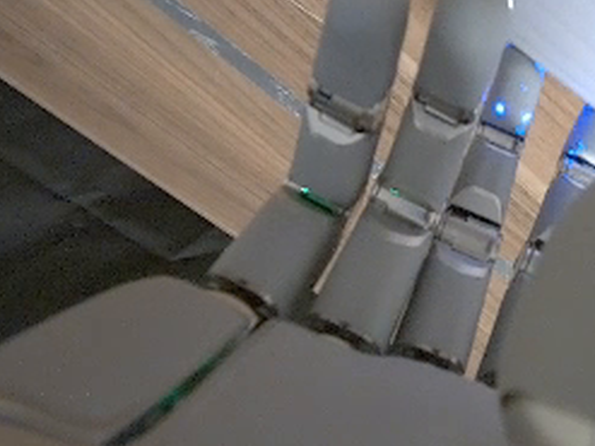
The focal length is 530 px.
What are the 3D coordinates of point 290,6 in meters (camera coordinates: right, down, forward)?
(0.000, -0.086, 0.245)

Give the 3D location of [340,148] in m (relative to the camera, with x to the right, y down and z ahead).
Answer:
(0.009, -0.014, 0.111)

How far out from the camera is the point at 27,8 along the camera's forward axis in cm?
39.5

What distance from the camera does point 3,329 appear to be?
48.4 cm

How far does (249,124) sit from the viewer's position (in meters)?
0.349

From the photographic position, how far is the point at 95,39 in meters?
0.377

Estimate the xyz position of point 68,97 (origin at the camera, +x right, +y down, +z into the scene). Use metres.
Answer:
(-0.157, -0.085, 0.476)

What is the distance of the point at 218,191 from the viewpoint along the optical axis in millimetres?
465

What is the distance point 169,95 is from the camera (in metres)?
0.378

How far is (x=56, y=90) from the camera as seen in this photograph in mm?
477

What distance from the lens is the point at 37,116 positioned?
0.529 meters

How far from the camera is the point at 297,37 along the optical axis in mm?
258
